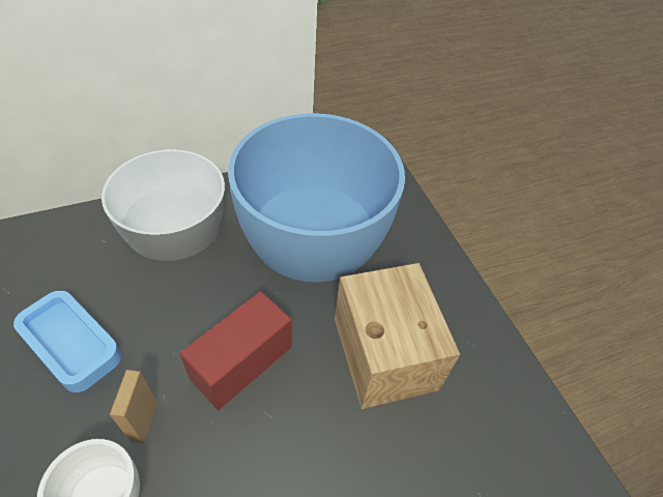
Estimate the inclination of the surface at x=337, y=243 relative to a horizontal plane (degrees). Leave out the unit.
88
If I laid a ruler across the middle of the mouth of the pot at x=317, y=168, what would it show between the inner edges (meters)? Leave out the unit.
0.147
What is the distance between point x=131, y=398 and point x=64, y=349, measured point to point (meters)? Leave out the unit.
0.112
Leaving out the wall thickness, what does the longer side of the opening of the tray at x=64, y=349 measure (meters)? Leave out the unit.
0.075
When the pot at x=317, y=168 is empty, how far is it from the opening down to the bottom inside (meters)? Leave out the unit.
0.083
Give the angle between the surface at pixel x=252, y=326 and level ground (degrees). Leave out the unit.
0
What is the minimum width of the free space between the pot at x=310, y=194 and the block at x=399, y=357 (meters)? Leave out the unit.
0.028
